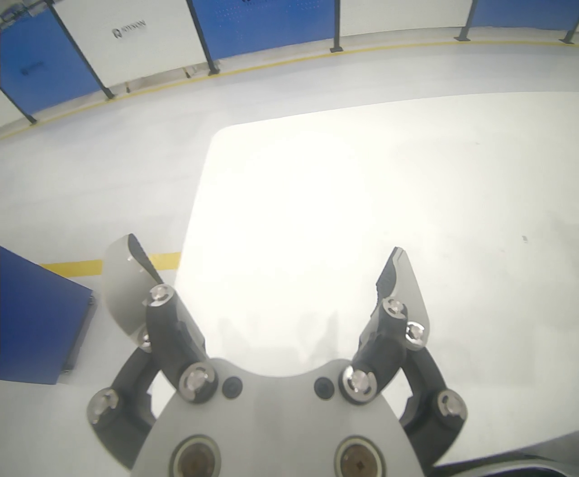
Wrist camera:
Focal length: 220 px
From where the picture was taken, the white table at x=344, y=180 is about 0.37 m away.
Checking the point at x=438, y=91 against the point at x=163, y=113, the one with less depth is the point at x=438, y=91.
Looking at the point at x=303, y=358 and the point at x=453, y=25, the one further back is the point at x=453, y=25.
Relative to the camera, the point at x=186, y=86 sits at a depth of 2.65 m.
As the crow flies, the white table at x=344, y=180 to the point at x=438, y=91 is 2.18 m.
